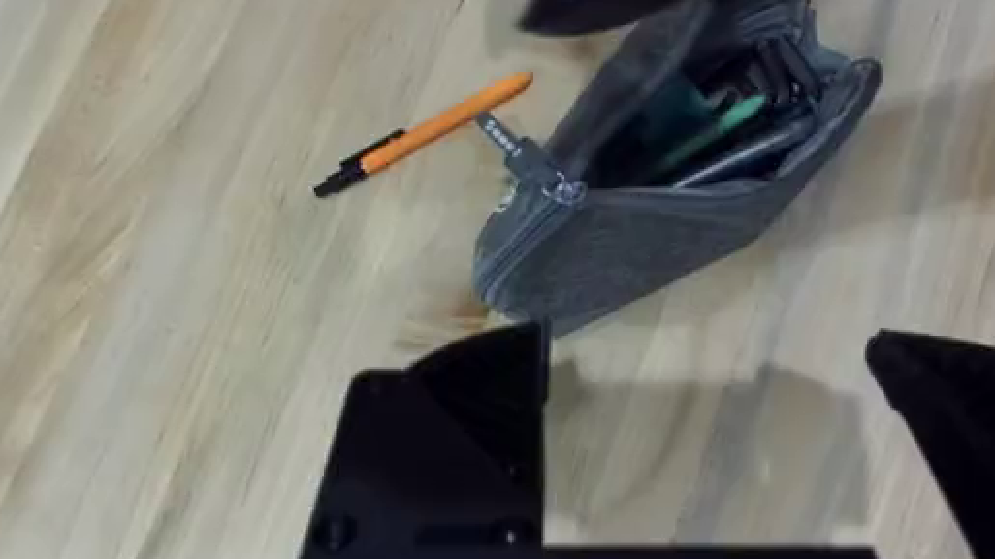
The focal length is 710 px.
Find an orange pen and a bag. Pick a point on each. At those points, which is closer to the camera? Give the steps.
Orange pen: pixel (404, 142), depth ~ 42.0 cm
Bag: pixel (615, 220), depth ~ 33.4 cm
Depths: 33.4 < 42.0
Closer: bag
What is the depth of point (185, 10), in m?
0.463
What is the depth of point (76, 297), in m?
0.433
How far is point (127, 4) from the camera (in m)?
0.468
